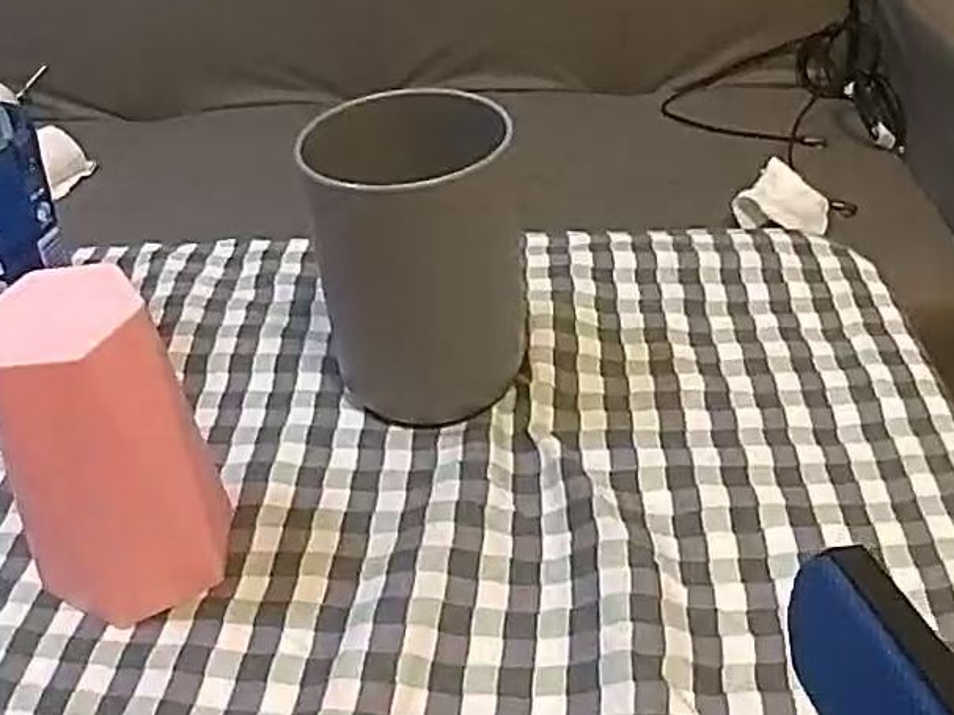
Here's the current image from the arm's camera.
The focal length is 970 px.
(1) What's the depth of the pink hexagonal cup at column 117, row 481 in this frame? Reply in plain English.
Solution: The camera sees the pink hexagonal cup at column 117, row 481 at a depth of 0.253m.
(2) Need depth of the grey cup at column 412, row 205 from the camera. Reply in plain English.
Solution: From where the picture was taken, the grey cup at column 412, row 205 is about 0.286m away.
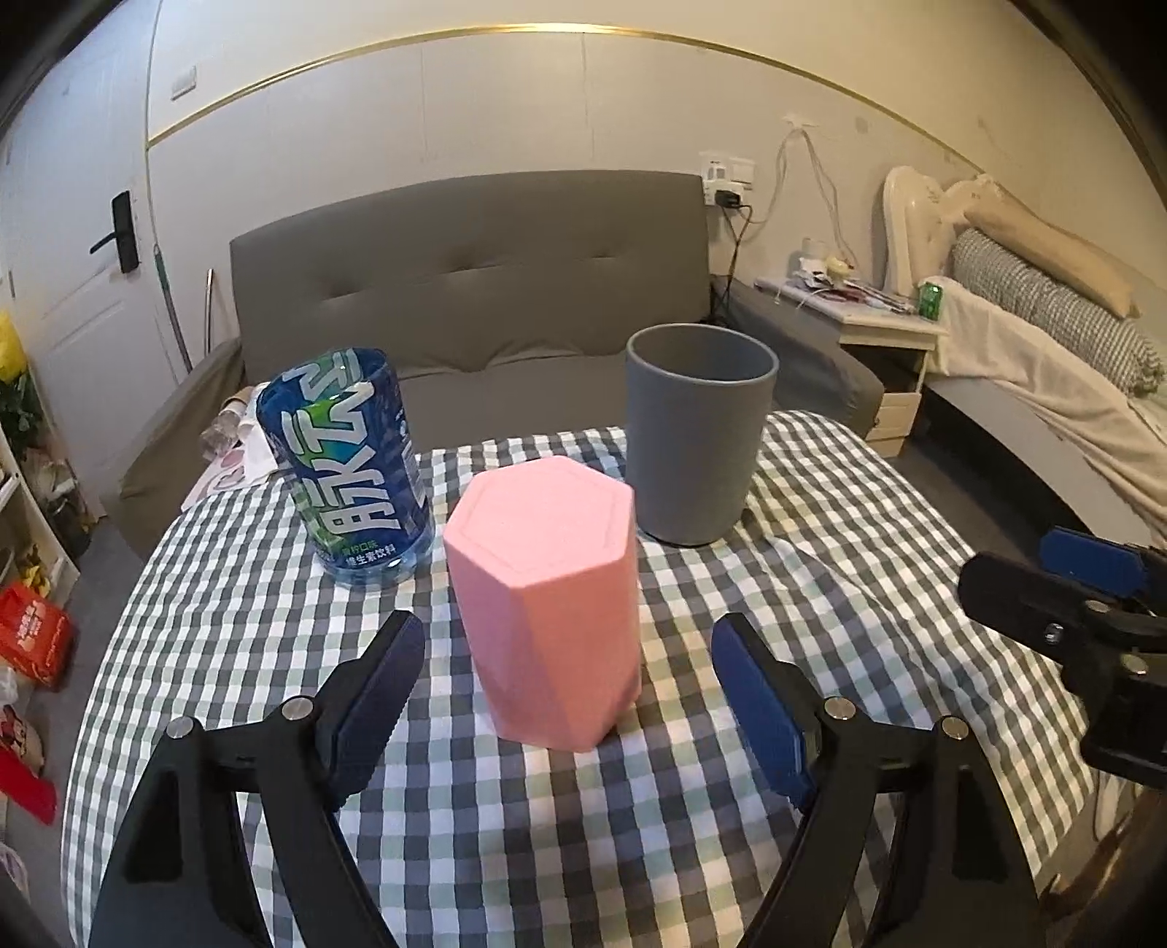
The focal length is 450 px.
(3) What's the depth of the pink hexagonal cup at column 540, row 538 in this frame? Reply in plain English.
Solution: The camera sees the pink hexagonal cup at column 540, row 538 at a depth of 0.110m.
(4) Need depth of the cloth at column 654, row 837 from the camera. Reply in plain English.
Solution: From where the picture was taken, the cloth at column 654, row 837 is about 0.121m away.
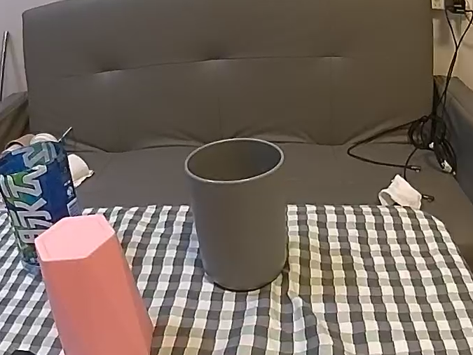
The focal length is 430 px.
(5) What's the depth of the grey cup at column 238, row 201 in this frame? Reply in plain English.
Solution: The camera sees the grey cup at column 238, row 201 at a depth of 0.286m.
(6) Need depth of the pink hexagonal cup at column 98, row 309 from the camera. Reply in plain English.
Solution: From where the picture was taken, the pink hexagonal cup at column 98, row 309 is about 0.246m away.
